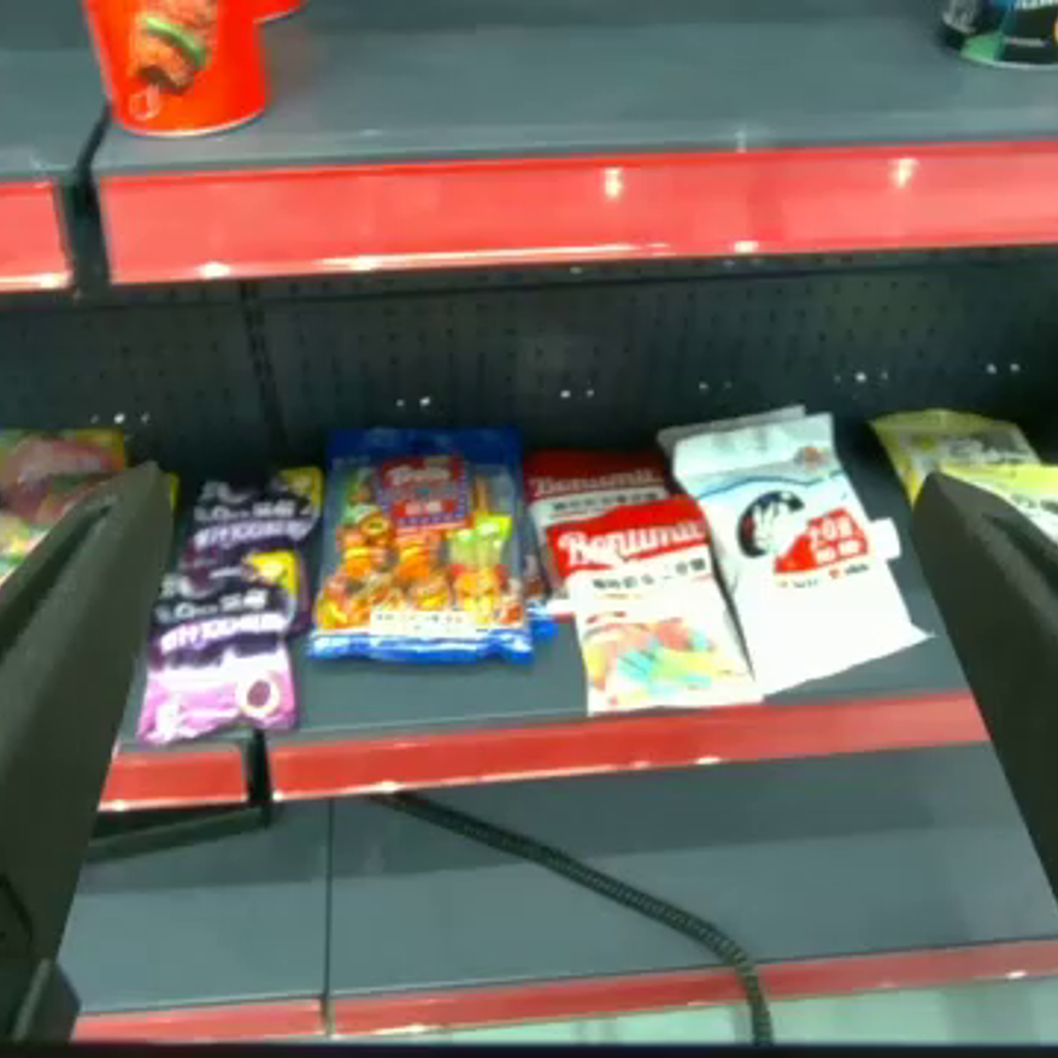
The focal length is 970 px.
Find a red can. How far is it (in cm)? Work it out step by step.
Location: (177, 45)
Opposite edges: (101, 67), (263, 67)
Size in pixels = 263 - 101 = 162 px
Physical size ≈ 6.3 cm
Depth = focal length · physical size / size in pixels = 970 · 6.3 / 162 = 37.7 cm
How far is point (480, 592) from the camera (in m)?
0.715
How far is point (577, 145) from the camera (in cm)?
38.2
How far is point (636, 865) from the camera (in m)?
1.021
